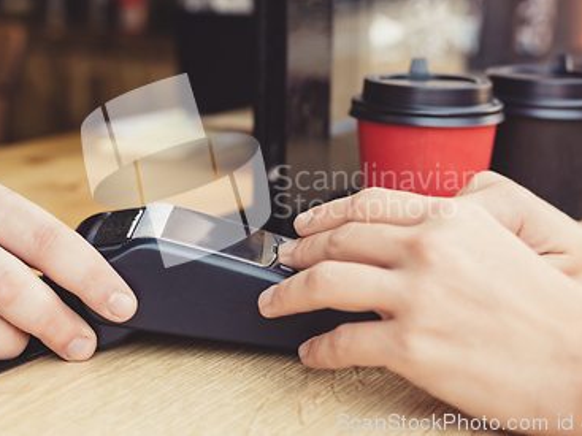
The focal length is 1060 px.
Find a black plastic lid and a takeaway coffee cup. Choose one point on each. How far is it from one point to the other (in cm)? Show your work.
Black plastic lid: pixel (427, 100), depth ~ 59.6 cm
Takeaway coffee cup: pixel (552, 130), depth ~ 64.2 cm
Gap across the image ~ 8.4 cm
Depth gap = 64.2 - 59.6 = 4.6 cm
Straight-line distance = sqrt(gap across the image**2 + depth gap**2) = sqrt(8.4**2 + 4.6**2) = 9.6 cm
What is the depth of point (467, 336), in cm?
46.4
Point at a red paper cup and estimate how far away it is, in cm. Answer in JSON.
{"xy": [425, 130], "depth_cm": 59.9}
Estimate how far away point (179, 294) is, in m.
0.510
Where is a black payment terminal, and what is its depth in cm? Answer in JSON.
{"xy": [195, 279], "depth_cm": 50.9}
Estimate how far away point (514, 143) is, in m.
0.654
